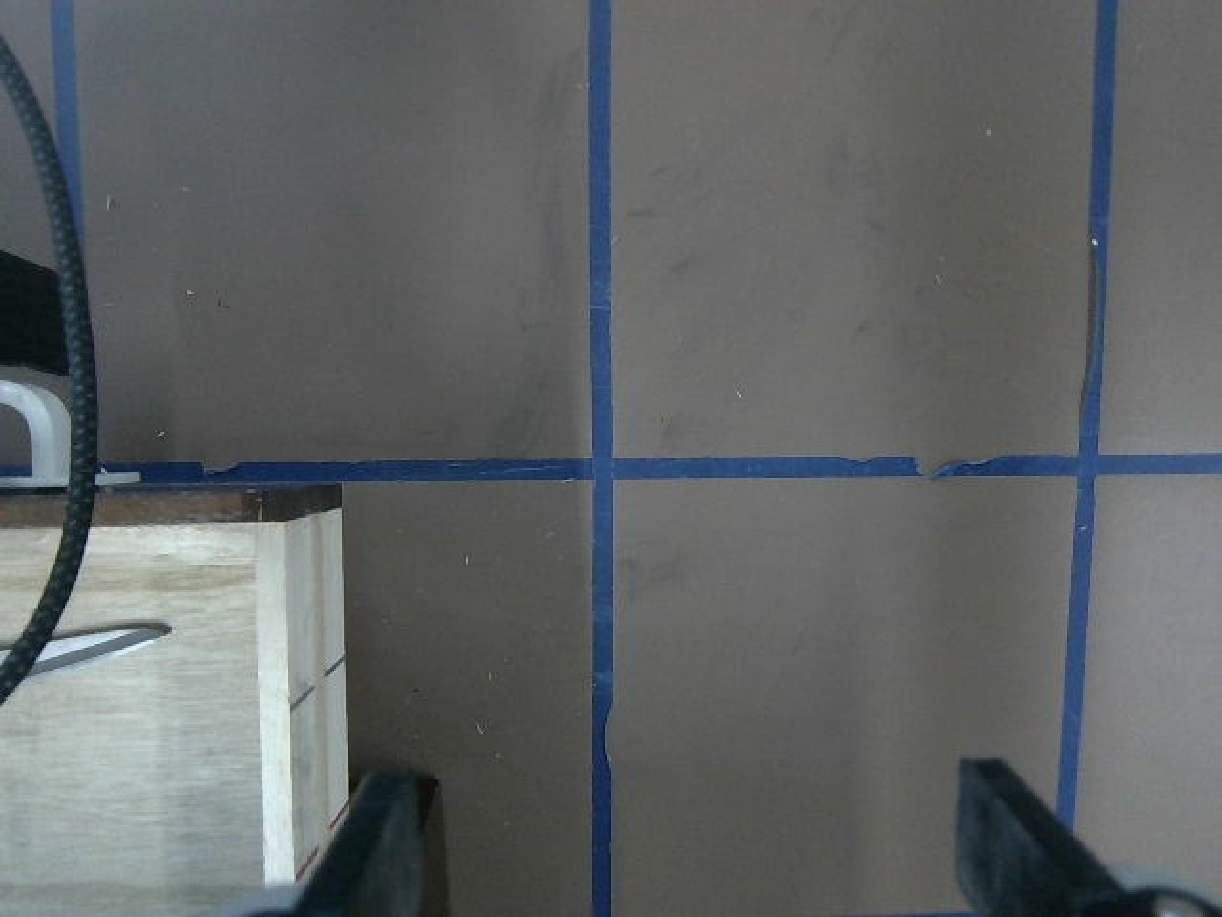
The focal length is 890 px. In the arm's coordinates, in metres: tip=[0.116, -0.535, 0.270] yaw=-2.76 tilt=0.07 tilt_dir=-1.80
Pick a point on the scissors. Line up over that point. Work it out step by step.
Scissors: at (69, 650)
Spot straight below the gripper: (623, 555)
Offset right in the picture ≈ -0.196 m
Offset up in the picture ≈ -0.010 m
Picture right, in the arm's axes = (cos(yaw), sin(yaw)) = (cos(-2.76), sin(-2.76)) = (-0.928, -0.372)
Picture up, in the arm's axes = (-sin(yaw), cos(yaw)) = (0.372, -0.928)
Move = offset right × picture right + offset up × picture up = -0.196 × (-0.928, -0.372) + (-0.010) × (0.372, -0.928) = (0.178, 0.082) m
New position = tip + move = (0.116, -0.535) + (0.178, 0.082) = (0.294, -0.453) m
Distance to move = √(0.178² + 0.082²) = 0.196 m
Lined up already (within 0.02 m)? 0.196 ≥ 0.02, so no
